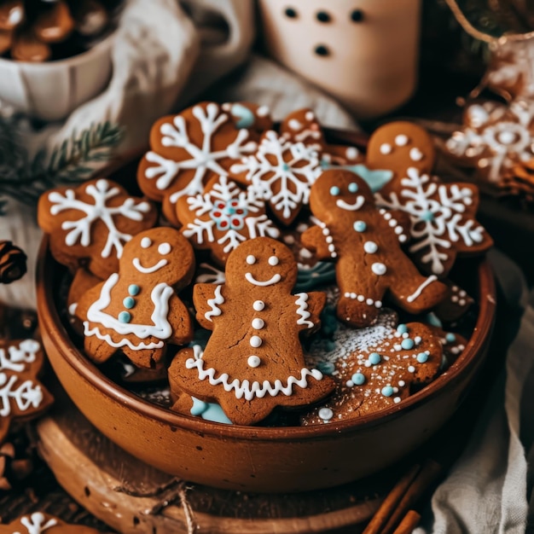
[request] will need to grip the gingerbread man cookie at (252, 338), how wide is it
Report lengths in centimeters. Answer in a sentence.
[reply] Edge to edge, the gingerbread man cookie at (252, 338) spans 8.8 cm.
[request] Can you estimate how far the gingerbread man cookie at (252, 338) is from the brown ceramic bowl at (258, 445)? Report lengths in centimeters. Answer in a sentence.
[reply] The 3D distance between the brown ceramic bowl at (258, 445) and the gingerbread man cookie at (252, 338) comes to 5.0 cm.
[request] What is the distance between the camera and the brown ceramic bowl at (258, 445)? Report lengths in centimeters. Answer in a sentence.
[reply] From the lens, the brown ceramic bowl at (258, 445) is about 48.6 cm away.
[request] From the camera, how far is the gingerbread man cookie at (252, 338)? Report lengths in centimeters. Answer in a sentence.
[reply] Along the camera's viewing axis, the gingerbread man cookie at (252, 338) is 50.4 cm out.
